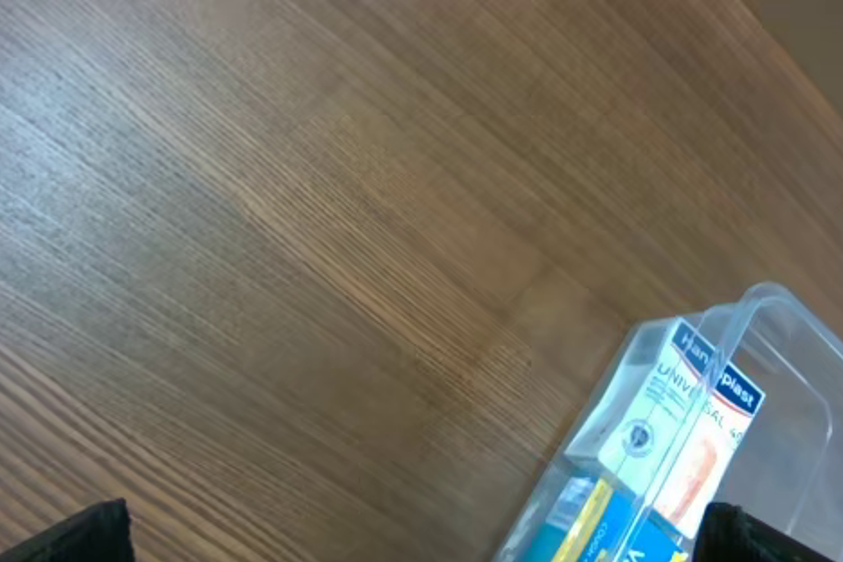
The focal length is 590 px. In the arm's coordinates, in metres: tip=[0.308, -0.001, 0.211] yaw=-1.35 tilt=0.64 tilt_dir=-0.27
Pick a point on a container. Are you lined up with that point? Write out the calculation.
Container: at (773, 485)
Where the gripper would land if it went straight down: (270, 429)
Offset right in the picture: about 0.358 m
Offset up in the picture: about -0.046 m
Picture right, in the arm's axes = (cos(yaw), sin(yaw)) = (cos(-1.35), sin(-1.35)) = (0.219, -0.976)
Picture up, in the arm's axes = (-sin(yaw), cos(yaw)) = (0.976, 0.219)
Move = offset right * picture right + offset up * picture up = 0.358 * (0.219, -0.976) + (-0.046) * (0.976, 0.219) = (0.034, -0.359) m
Target = tip + move = (0.308, -0.001) + (0.034, -0.359) = (0.342, -0.360) m
Distance to move = sqrt(0.034^2 + (-0.359)^2) = 0.361 m
Lined up (within 0.02 m)? 0.361 >= 0.02, so no
